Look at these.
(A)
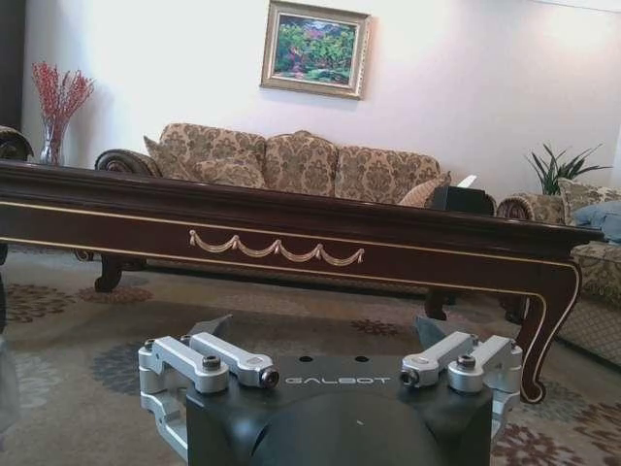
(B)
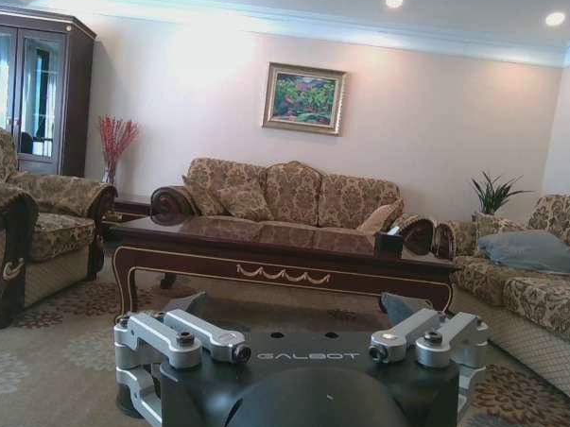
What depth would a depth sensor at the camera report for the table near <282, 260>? Roughly 1.80 metres
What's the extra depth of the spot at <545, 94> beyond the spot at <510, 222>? Roughly 1.31 metres
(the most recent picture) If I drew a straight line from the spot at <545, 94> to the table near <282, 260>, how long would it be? Roughly 3.70 metres
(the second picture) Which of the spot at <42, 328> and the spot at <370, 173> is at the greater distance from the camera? The spot at <370, 173>
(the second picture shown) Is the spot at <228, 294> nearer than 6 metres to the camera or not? Yes
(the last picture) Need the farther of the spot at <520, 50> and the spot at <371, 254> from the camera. The spot at <520, 50>
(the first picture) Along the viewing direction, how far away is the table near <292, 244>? Roughly 0.99 metres
